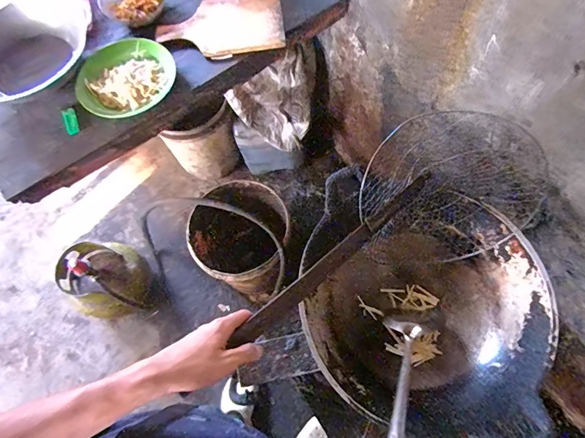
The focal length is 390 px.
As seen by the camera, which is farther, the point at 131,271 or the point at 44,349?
the point at 44,349

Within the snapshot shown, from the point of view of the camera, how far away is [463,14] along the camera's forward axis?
770 mm

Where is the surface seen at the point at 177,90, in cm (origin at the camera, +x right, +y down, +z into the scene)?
(-26.1, -29.1, 90.4)

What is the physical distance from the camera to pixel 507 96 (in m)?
0.796

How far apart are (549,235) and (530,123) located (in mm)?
282

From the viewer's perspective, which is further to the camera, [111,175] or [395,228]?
[111,175]

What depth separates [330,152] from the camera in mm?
1642

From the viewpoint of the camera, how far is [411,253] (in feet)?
2.614

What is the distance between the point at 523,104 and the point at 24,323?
1902mm

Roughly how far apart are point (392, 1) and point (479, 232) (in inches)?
23.15

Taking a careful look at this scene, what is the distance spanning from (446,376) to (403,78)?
2.452ft

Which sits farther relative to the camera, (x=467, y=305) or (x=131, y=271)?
(x=131, y=271)

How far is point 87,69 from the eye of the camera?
3.063 ft

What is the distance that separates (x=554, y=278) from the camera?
0.939m

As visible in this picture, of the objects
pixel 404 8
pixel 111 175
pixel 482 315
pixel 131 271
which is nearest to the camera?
pixel 482 315

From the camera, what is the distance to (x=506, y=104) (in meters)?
0.811

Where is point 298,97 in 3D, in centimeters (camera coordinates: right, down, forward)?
(2.1, -39.4, 129.0)

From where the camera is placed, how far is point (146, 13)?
98.1 cm

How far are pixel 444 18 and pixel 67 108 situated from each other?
0.855 metres

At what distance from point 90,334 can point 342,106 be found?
4.480 ft

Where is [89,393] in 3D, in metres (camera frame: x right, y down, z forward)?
(-0.197, 0.170, 0.379)

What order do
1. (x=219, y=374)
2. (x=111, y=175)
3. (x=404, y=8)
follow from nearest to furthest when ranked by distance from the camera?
(x=219, y=374)
(x=404, y=8)
(x=111, y=175)

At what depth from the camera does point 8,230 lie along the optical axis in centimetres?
186.4
